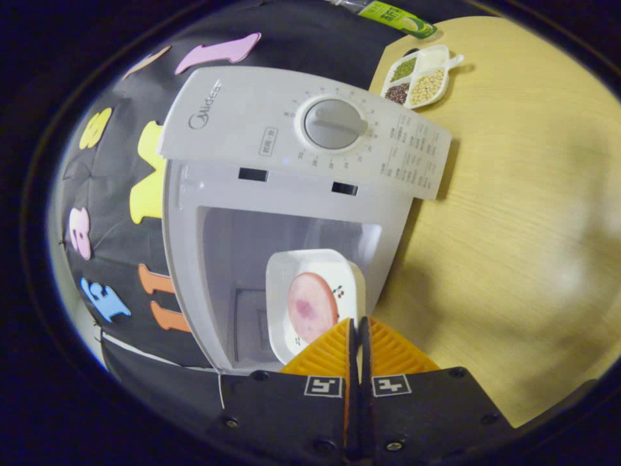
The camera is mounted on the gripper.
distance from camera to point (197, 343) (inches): 22
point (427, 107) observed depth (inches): 8
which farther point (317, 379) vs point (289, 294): point (289, 294)
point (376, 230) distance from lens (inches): 8
